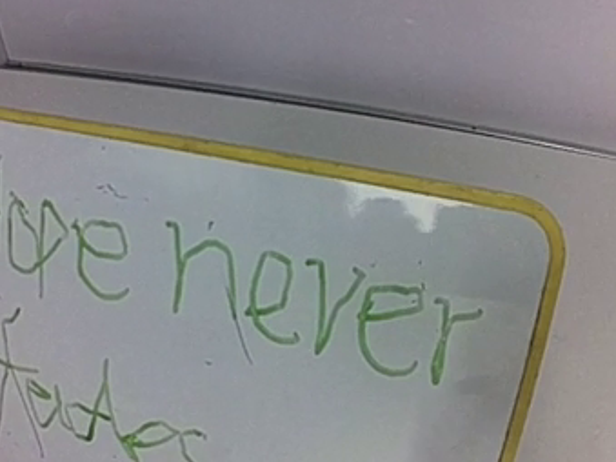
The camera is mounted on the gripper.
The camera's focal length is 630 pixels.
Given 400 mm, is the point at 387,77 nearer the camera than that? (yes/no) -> No.
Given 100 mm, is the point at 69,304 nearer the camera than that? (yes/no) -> No.
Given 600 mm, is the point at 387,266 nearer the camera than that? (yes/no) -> Yes.
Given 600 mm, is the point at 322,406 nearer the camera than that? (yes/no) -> Yes.
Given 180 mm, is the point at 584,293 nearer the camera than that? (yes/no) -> No.
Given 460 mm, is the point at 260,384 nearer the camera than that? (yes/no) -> Yes.
